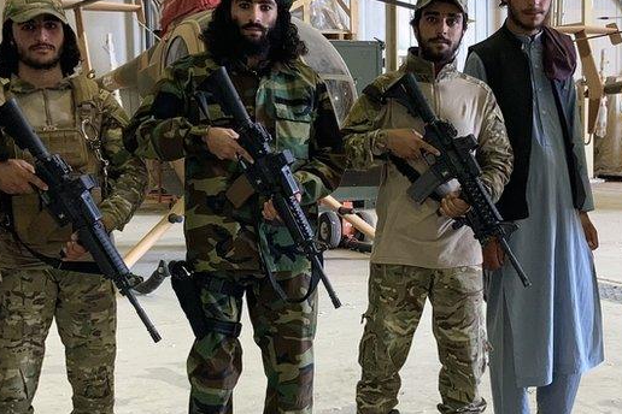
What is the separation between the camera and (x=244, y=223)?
2.75m

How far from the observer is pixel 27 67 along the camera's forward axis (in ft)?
8.97

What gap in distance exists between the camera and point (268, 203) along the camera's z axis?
106 inches

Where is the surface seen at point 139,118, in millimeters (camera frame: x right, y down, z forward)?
(-515, -265, 2789)

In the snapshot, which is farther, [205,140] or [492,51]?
[492,51]

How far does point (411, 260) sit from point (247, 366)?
2.03 meters

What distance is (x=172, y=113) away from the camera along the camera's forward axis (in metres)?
2.81

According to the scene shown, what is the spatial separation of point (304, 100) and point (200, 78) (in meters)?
0.32

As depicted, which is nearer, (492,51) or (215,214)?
(215,214)

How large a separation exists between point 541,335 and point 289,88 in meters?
1.22

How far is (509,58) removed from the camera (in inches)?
127

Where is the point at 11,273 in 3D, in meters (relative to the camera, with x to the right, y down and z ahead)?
(-0.87, 0.19, 2.67)

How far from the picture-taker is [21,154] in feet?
8.78

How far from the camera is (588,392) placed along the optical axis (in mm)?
4238

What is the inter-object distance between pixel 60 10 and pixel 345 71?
471 centimetres

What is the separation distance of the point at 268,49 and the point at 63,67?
61 centimetres

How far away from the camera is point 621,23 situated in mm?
16886

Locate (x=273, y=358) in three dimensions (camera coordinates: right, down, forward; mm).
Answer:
(-117, 463, 2843)

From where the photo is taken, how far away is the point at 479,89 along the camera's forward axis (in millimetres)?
3119

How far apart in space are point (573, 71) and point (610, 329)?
2.68 metres
